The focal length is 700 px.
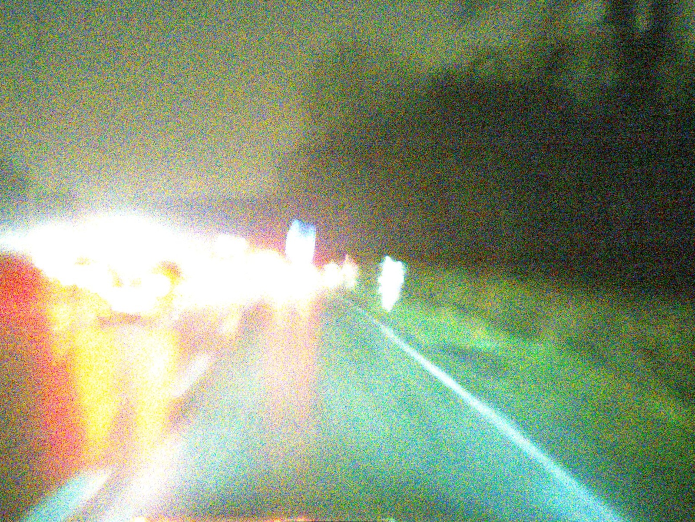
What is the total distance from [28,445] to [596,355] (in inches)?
343

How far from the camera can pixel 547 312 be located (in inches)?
560

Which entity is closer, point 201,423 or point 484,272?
point 201,423

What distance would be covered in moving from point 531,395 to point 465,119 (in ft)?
97.3

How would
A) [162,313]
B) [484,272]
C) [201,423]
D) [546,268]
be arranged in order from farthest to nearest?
[484,272] > [546,268] > [162,313] > [201,423]

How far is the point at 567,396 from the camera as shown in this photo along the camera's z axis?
793cm

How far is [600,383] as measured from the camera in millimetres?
8927

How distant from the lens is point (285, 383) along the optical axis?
340 inches

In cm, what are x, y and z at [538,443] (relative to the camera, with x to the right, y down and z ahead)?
(165, 150, 613)

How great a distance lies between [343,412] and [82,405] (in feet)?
8.83

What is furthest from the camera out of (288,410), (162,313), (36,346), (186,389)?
(162,313)

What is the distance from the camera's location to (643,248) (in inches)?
429

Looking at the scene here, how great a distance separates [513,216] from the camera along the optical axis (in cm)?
2419

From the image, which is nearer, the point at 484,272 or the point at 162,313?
the point at 162,313

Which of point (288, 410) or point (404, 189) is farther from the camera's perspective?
point (404, 189)

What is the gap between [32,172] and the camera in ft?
97.8

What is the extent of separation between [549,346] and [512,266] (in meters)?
5.38

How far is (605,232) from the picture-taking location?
537 inches

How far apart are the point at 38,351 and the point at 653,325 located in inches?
367

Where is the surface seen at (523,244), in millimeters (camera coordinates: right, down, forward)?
(4771, -425, 19174)

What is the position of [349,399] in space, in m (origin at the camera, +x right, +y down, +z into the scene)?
(0.02, 1.49, 7.94)

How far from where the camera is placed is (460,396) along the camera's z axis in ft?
26.9

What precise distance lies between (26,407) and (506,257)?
14.4 meters
